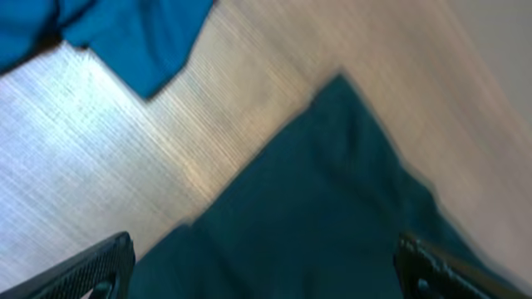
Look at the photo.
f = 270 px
The forward offset of the cloth at 139,32 from the gripper's fingertips along the approach axis is 12.7 cm.
The side offset from the fingertips to the cloth at 139,32 works out to 8.6 cm to the left.
The up/down offset of the cloth at 139,32 from the tool axis, in the gripper frame, is 6.4 cm up.
